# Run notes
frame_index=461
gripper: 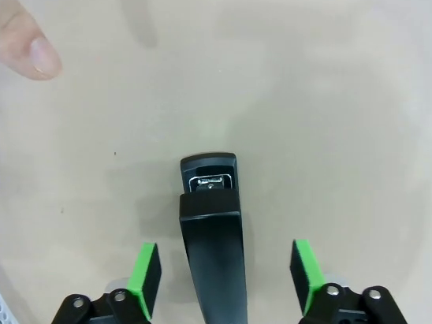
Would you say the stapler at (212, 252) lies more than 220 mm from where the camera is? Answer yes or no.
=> No
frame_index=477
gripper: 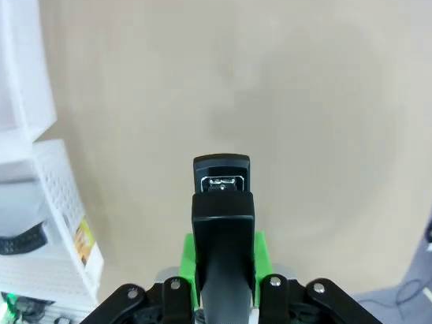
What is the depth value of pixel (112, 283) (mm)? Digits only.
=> 398
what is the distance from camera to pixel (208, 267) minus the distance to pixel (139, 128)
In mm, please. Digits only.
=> -179
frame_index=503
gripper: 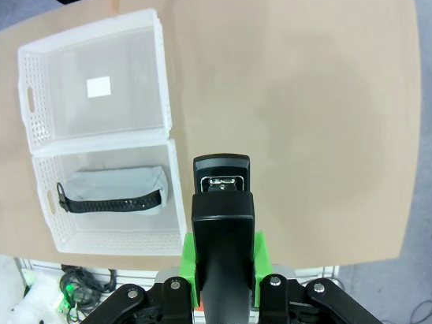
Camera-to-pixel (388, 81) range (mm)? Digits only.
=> 458
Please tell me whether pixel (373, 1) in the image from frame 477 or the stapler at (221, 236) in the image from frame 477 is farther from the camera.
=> pixel (373, 1) in the image from frame 477
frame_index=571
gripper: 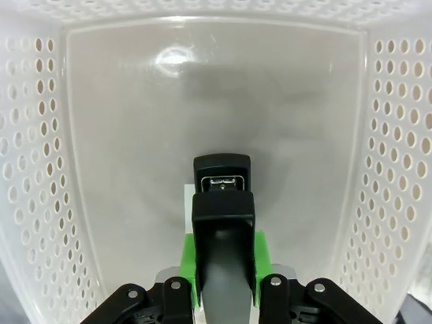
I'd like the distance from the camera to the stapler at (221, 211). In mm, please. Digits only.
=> 117
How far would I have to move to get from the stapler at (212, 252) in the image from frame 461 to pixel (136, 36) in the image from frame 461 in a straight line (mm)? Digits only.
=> 119
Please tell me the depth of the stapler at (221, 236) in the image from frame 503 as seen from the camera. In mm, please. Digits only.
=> 112
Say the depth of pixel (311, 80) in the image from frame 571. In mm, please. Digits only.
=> 157
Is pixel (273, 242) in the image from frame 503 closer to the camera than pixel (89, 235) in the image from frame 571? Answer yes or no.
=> No
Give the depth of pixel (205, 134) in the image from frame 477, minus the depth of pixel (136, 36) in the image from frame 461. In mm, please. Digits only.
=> 155
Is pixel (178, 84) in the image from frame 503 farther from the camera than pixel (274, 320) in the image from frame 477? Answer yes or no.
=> Yes
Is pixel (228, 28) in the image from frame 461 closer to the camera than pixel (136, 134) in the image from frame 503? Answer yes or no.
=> Yes
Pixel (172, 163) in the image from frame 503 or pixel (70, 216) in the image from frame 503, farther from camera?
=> pixel (70, 216) in the image from frame 503
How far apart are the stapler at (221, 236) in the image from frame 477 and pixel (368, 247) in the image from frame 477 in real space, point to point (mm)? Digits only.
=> 345
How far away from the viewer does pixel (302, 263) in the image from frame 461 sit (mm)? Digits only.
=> 112
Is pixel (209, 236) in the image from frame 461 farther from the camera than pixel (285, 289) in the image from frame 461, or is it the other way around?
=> pixel (285, 289) in the image from frame 461
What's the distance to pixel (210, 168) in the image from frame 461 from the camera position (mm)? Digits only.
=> 159
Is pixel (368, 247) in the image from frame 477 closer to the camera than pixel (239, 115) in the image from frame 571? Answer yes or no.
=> No
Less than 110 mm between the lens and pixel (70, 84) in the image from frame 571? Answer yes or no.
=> No
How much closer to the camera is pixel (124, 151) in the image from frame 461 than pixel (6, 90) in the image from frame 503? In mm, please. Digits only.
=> 349
